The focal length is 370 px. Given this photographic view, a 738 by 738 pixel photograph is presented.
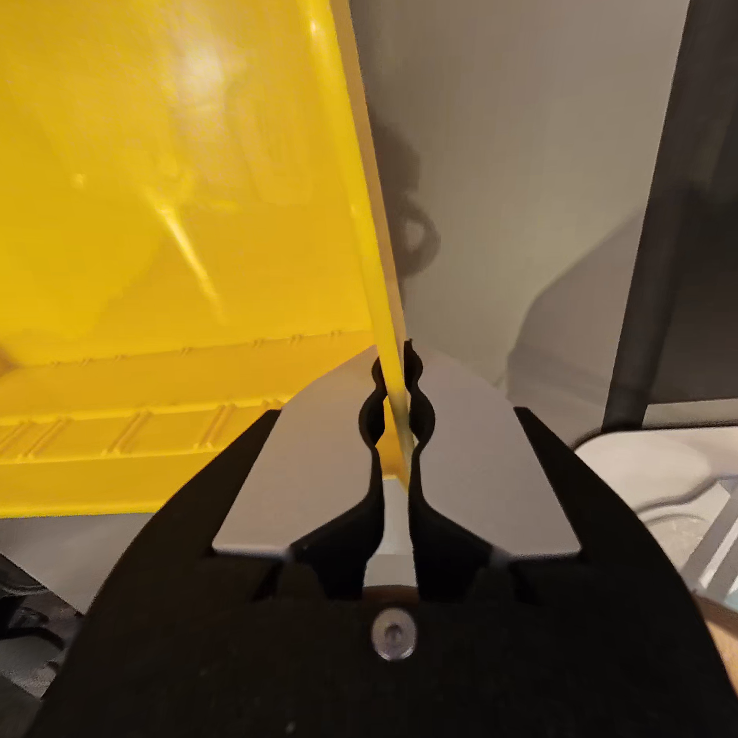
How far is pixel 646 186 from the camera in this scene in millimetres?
157

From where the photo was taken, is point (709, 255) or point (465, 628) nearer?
point (465, 628)

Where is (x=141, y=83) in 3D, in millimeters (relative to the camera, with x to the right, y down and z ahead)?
(-88, -112, 157)

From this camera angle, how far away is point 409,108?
15.6 cm

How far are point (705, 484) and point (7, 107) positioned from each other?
0.44 m

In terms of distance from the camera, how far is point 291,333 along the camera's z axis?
0.692ft

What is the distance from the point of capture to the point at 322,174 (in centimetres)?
16.5

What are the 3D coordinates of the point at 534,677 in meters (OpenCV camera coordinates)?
(0.020, 0.038, 0.043)

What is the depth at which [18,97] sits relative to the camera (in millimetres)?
167

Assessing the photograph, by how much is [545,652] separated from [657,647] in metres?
0.02

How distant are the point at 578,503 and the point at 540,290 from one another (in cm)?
14.7

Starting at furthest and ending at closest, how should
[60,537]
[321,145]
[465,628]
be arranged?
[60,537], [321,145], [465,628]

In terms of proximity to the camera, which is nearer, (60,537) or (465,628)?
(465,628)

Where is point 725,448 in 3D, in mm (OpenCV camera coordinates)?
(233, 52, 223)

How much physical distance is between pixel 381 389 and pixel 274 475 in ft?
0.17

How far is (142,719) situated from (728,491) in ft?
1.08

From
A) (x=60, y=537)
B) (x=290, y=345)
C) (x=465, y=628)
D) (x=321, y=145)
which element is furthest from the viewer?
(x=60, y=537)

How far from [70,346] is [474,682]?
275 millimetres

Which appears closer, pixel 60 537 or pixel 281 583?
pixel 281 583

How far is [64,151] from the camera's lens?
0.18 meters

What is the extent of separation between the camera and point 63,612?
1.996 ft

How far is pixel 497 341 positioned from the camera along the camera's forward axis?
0.686 ft

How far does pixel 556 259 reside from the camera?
179 mm
